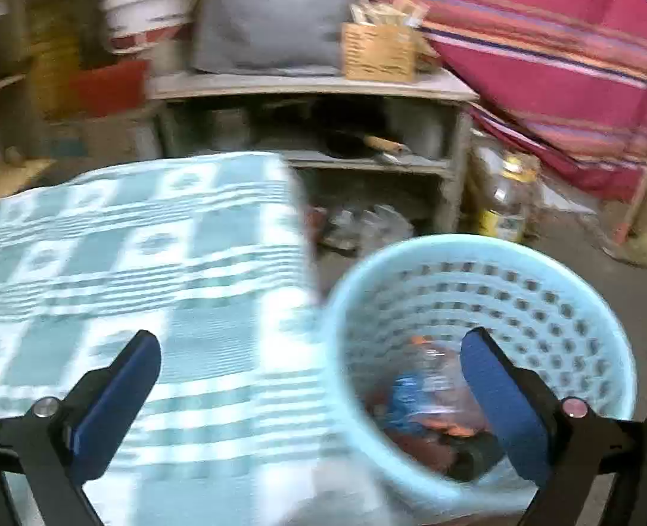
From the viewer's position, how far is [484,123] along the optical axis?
3.572ft

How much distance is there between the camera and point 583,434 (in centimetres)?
5.8

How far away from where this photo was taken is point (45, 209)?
449mm

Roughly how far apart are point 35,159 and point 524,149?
5.142ft

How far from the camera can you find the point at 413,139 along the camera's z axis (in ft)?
2.829

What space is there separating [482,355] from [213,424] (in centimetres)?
17.9

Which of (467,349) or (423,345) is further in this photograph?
(423,345)

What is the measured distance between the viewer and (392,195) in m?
1.087

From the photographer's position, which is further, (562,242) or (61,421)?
(562,242)

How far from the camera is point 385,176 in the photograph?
1121 mm

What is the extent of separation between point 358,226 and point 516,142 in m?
0.655

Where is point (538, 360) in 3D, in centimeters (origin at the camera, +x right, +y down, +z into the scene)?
(22.0, 10.5, 32.1)

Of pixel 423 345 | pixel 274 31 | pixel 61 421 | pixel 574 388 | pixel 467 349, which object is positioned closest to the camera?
pixel 61 421

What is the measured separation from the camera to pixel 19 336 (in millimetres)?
258

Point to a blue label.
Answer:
[421, 392]

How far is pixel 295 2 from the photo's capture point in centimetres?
68.5

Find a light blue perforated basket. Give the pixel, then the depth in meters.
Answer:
(538, 341), 0.322 meters

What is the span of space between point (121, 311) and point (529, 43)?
1.221 metres

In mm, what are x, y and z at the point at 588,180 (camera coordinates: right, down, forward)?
(1024, -284, 1116)
